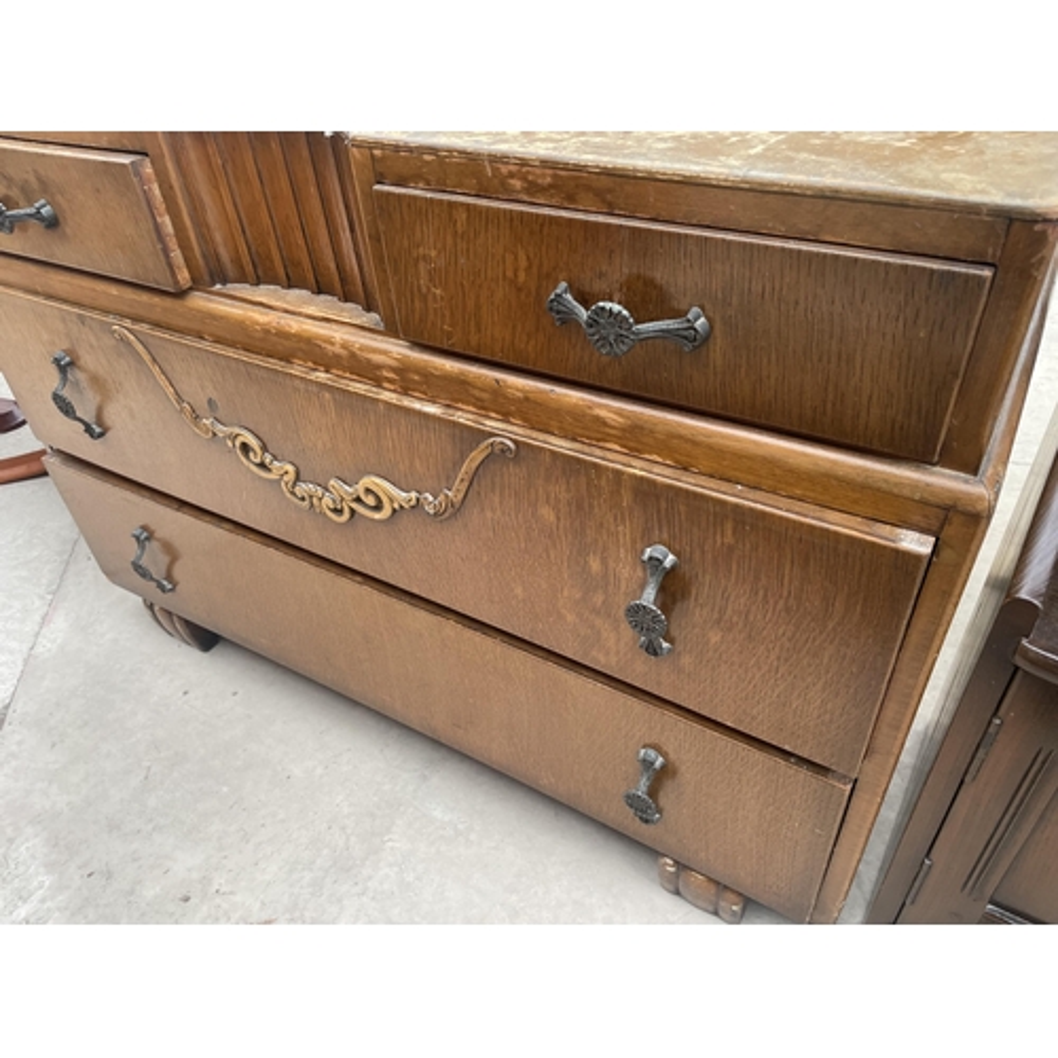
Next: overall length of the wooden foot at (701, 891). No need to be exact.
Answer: I make the wooden foot at (701, 891) about 9 cm.
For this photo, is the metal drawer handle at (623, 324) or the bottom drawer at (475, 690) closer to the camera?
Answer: The metal drawer handle, I think.
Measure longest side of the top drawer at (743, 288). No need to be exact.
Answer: Roughly 36 cm at its longest.
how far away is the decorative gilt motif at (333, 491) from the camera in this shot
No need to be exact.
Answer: Around 105 cm.
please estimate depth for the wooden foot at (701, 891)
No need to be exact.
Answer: Roughly 117 cm.
